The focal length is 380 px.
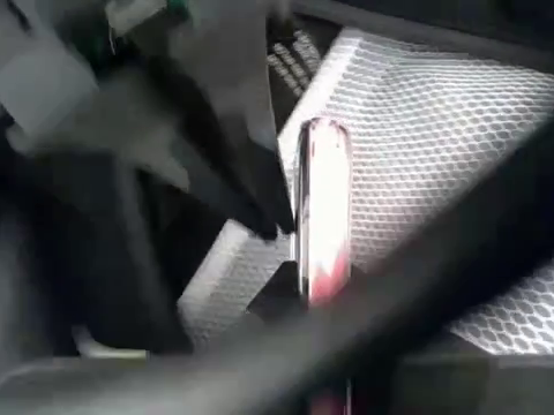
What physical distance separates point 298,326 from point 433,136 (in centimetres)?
11.3

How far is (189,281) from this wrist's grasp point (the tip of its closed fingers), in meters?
0.084

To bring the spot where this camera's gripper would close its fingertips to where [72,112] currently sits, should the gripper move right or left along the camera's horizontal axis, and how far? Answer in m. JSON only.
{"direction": "left", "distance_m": 0.062}

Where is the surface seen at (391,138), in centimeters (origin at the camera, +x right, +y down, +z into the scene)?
(4.9, -2.9, 15.9)

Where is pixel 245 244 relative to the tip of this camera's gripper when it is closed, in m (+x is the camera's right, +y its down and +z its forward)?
(-0.024, -0.002, 0.061)

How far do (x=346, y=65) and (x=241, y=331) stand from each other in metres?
0.146

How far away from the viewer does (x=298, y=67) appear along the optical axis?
0.181m

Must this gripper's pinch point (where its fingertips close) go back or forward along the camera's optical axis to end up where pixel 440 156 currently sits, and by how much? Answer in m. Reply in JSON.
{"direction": "forward", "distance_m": 0.041}

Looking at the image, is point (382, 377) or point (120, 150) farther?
point (120, 150)

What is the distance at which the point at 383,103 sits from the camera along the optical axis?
0.165 meters

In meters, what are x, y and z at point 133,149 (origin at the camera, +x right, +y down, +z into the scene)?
(-0.040, -0.016, 0.104)

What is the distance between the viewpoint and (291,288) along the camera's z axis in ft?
0.276

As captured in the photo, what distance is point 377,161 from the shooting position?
6.26 inches

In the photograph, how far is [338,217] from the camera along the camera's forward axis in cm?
8.0

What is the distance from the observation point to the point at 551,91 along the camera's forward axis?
14.2 cm

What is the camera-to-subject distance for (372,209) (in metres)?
0.154

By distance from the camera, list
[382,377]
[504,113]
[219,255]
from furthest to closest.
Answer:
[219,255] > [504,113] > [382,377]

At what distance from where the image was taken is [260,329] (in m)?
0.066

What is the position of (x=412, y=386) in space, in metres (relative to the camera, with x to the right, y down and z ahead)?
(0.020, 0.026, 0.054)

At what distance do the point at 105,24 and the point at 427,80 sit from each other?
12.9cm

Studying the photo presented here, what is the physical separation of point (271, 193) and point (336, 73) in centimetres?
8.8

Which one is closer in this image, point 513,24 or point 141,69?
point 141,69

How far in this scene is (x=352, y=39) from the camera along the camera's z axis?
6.99 inches

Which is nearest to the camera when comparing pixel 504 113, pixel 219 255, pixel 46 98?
pixel 46 98

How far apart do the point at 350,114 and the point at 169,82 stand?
0.306ft

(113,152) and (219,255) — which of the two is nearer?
(113,152)

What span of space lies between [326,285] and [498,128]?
0.110m
